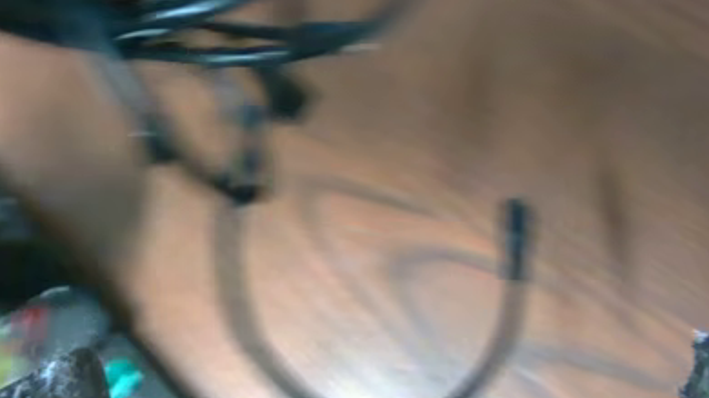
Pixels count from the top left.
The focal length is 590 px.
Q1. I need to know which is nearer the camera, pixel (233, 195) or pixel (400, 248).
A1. pixel (400, 248)

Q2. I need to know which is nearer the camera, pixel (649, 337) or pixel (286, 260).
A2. pixel (649, 337)

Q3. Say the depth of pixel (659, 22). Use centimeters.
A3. 38.6

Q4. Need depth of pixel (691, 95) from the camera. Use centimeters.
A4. 36.3

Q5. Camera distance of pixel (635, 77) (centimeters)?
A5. 38.0

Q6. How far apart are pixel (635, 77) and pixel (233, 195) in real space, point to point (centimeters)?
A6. 30.6

